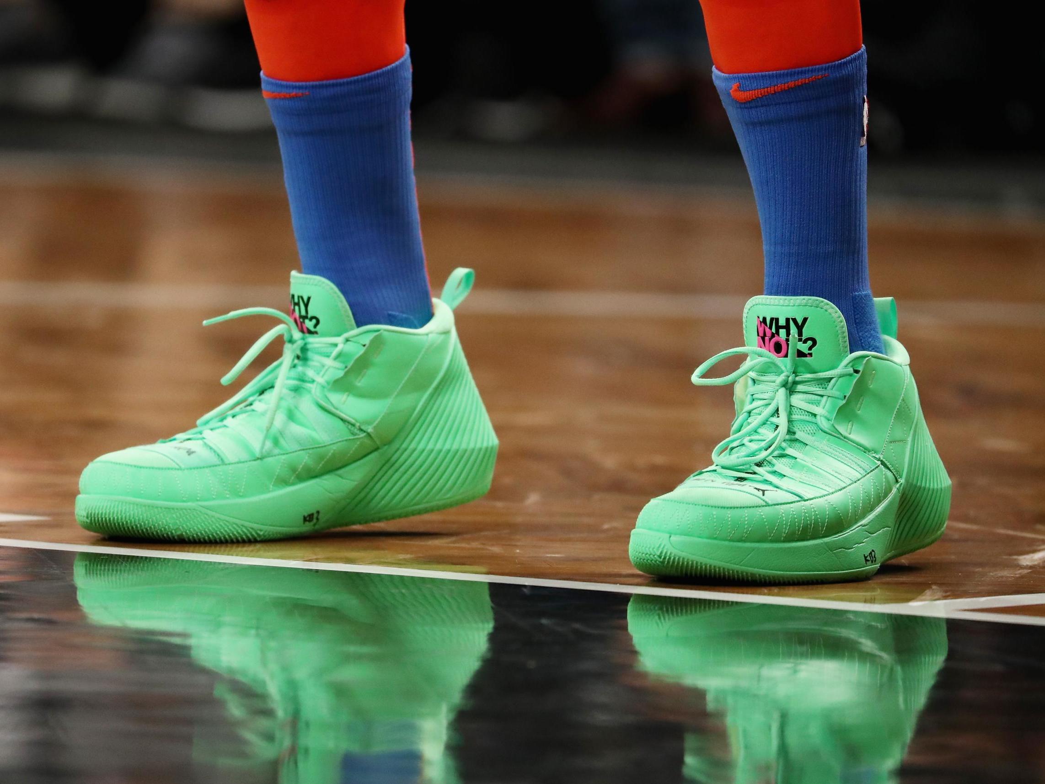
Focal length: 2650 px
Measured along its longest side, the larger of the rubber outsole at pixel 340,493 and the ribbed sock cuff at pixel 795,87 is the rubber outsole.
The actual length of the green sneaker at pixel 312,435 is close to 0.3 m.
